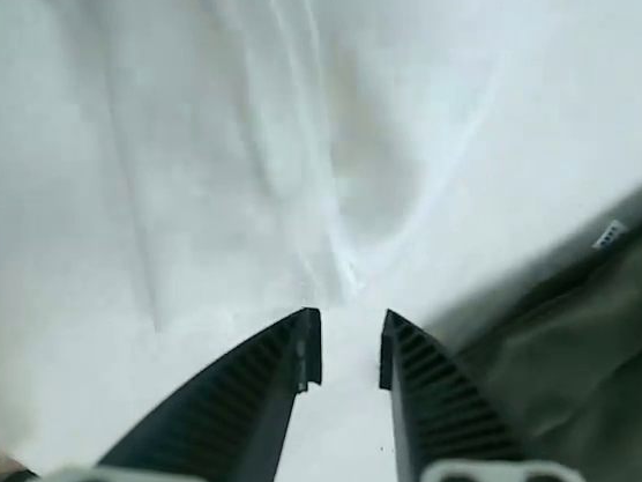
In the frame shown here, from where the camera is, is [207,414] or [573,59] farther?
[573,59]

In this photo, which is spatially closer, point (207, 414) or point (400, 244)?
point (207, 414)

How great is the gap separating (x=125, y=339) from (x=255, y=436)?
0.372ft

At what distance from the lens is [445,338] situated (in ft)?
0.64

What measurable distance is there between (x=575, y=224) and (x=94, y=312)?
0.17 meters

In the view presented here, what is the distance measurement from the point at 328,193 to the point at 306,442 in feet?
0.33

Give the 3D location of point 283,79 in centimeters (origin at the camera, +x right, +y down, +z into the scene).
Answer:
(-1.2, -5.0, 16.3)

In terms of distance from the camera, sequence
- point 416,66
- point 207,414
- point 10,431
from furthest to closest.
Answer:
point 10,431 > point 416,66 > point 207,414

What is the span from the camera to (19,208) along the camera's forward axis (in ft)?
0.56

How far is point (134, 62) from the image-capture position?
160 mm

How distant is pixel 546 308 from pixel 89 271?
0.516 feet

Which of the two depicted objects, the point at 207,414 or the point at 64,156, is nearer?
the point at 207,414

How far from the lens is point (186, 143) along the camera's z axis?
0.17 m

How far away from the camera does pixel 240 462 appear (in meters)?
0.08

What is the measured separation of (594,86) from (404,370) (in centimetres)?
12.3

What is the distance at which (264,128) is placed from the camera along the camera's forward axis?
0.550ft

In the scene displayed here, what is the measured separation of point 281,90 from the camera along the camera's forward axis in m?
0.16

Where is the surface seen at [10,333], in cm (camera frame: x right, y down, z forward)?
(-10.6, 3.2, 18.4)

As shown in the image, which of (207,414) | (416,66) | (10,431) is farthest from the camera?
(10,431)

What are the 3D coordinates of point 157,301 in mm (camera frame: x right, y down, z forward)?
(-56, 21, 183)

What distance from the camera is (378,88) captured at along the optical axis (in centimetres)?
16.5

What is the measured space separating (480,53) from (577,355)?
0.11 meters

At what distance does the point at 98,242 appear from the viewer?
17.6 centimetres
